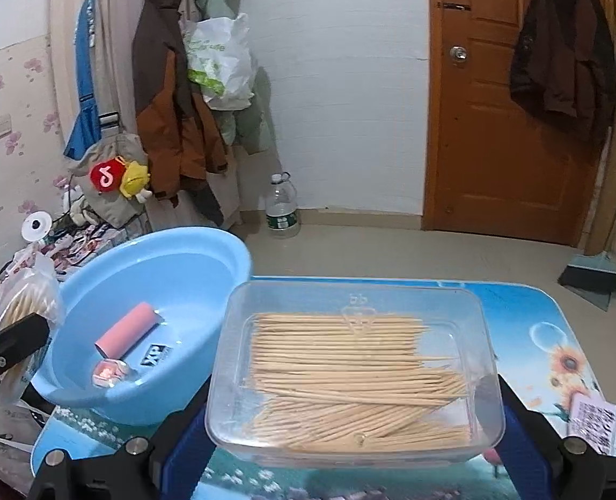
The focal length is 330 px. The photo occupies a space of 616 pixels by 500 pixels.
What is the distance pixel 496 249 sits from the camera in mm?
1414

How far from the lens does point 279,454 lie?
0.259 feet

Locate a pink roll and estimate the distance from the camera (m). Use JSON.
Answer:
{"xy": [127, 331], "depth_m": 0.341}

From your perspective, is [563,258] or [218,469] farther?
[563,258]

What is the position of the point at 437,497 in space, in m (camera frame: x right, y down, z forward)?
(0.087, 0.177, 0.172)

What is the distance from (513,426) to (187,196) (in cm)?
141.5

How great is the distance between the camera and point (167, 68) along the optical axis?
85.9cm

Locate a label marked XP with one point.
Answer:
(156,358)

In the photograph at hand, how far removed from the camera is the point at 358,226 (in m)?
1.721

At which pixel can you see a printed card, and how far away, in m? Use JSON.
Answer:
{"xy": [602, 424], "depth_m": 0.169}

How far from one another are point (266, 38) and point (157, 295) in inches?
56.56

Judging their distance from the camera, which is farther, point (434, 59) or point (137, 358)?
point (434, 59)

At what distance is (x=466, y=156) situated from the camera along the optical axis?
136.4cm

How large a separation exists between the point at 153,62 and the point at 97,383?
0.975m

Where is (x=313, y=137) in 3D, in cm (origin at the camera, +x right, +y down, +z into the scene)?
(1.3, -55.8, 156.3)

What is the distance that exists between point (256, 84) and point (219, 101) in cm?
51.3

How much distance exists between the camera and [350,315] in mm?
108

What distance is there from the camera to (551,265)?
1252 millimetres

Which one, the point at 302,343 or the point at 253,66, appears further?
the point at 253,66

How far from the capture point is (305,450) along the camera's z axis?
0.079m
